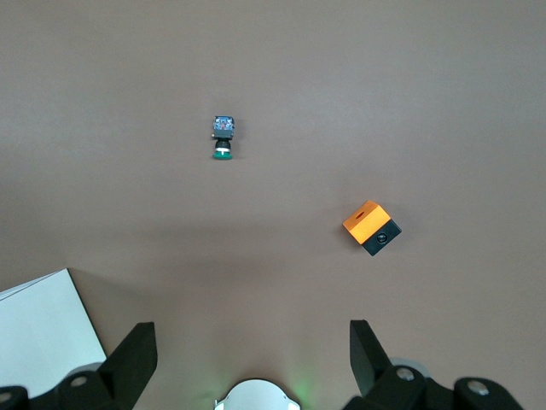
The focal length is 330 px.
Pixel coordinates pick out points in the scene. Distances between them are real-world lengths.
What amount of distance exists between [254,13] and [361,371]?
64.6 cm

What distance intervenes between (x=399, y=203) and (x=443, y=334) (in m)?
0.30

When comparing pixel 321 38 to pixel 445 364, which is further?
pixel 445 364

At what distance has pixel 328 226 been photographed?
26.38 inches

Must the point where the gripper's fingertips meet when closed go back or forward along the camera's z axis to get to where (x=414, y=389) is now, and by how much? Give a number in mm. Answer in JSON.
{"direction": "back", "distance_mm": 67}

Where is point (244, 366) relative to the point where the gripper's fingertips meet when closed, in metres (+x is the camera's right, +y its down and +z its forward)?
(-0.057, 0.294, 0.560)

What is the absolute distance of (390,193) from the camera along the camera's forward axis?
25.82 inches

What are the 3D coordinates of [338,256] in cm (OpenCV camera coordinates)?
(13.0, 10.3, 67.9)

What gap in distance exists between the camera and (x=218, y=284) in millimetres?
696

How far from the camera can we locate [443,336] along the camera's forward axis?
0.70 metres

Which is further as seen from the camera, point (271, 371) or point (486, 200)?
point (271, 371)

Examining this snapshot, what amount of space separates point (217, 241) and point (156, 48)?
1.293 ft

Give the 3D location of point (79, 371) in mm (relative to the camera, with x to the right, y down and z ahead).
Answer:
(-65, 55, 109)

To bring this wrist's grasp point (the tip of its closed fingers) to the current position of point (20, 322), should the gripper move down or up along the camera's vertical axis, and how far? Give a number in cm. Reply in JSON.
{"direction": "down", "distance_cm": 13.2}

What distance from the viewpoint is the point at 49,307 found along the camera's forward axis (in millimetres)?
612

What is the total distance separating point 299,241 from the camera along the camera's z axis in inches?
26.64

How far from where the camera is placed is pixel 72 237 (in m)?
0.69

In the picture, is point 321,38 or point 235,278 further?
point 235,278

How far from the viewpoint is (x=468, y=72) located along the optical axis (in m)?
0.62

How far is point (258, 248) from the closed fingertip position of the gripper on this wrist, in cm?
51.9

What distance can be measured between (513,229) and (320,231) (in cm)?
38.7

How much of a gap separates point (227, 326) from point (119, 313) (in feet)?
0.77

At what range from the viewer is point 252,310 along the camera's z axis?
703 mm

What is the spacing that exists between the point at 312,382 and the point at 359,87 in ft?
2.06

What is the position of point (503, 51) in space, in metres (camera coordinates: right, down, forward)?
(0.425, -0.287, 0.608)
